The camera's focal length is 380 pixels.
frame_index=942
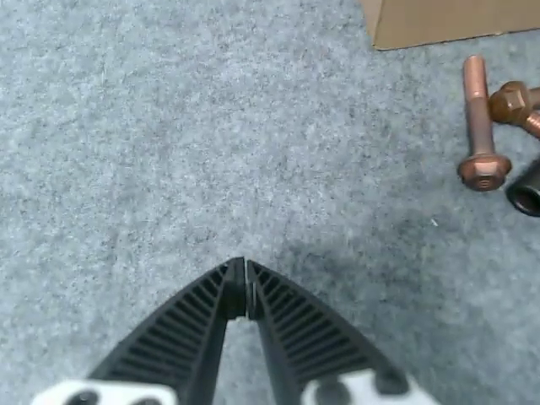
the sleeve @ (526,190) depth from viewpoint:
0.161m
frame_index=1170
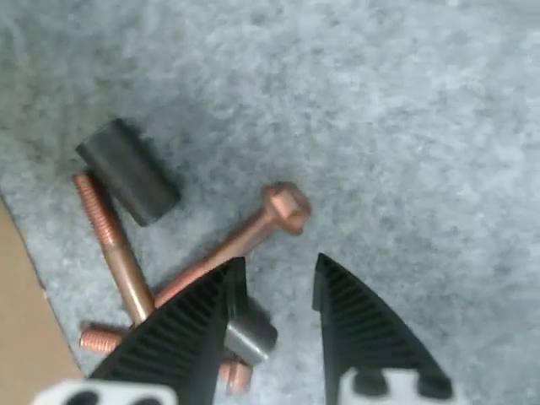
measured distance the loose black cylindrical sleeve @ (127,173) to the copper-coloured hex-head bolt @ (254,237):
0.048m
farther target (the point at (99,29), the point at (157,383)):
the point at (99,29)
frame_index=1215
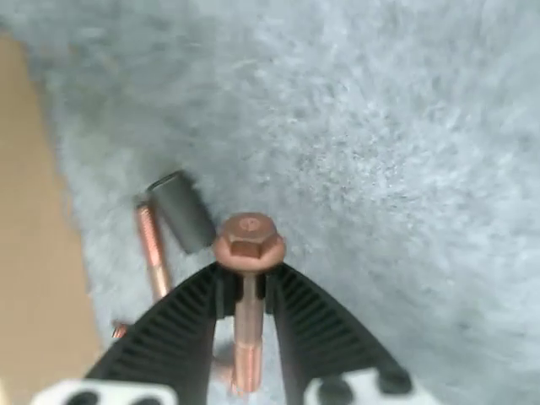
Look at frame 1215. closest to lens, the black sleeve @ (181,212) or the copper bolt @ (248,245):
the copper bolt
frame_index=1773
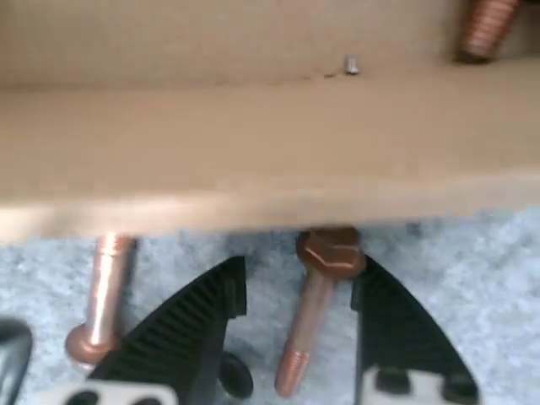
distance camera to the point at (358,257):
0.100m
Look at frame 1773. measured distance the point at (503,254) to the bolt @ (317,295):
0.063m
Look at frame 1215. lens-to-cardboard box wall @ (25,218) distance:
0.152m
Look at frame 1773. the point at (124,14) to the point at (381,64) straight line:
0.066m
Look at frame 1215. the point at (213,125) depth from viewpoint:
0.162m
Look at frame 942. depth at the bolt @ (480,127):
0.177m
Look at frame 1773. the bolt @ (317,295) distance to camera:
0.121m
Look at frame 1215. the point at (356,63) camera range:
0.149m
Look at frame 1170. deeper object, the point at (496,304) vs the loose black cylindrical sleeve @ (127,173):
the point at (496,304)
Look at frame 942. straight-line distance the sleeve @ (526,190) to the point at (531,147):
0.035m
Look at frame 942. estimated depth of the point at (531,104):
0.179m
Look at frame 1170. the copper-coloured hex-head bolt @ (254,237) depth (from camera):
0.136m
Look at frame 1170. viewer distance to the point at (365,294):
0.106m
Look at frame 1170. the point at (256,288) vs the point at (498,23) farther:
the point at (256,288)
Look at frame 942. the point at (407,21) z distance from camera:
0.189m
